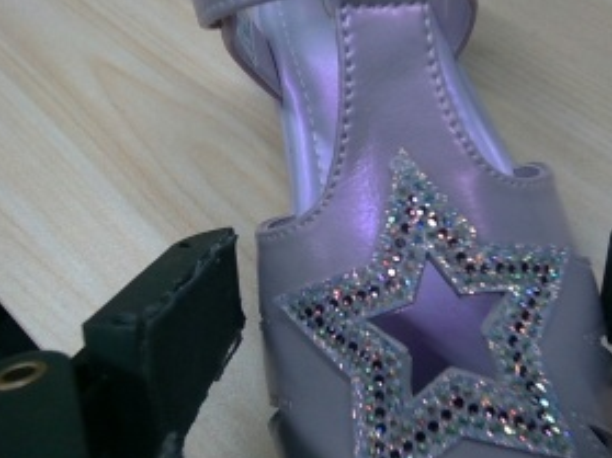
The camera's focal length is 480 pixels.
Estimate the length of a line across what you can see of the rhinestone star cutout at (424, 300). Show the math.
True size ~ 4.9 cm
Edges: (405, 154), (444, 449)
Size in pixels = sqrt((444 - 405)**2 + (449 - 154)**2) = 298 px
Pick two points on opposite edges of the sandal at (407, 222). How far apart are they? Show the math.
True size ~ 5.4 cm
Edges: (259, 251), (556, 195)
Size in pixels = sqrt((556 - 259)**2 + (251 - 195)**2) = 302 px
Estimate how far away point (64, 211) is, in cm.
13.3
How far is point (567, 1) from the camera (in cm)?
15.6
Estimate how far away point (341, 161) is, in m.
0.082
